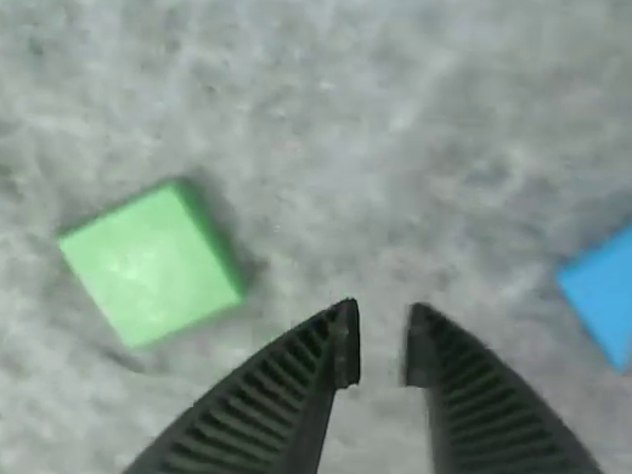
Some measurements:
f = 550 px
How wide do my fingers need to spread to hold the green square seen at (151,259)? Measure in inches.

Looks like 1.5 in.

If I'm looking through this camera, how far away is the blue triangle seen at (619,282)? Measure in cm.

Around 14.7 cm.

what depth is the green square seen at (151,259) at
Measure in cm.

It's about 14.6 cm away.

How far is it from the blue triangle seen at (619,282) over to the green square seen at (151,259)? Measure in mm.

The distance is about 124 mm.

